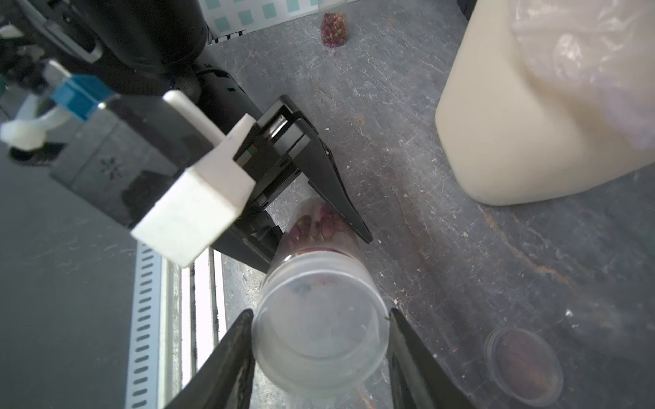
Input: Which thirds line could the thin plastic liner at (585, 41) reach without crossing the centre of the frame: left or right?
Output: Right.
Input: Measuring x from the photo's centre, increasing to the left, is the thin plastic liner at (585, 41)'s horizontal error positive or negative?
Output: Negative.
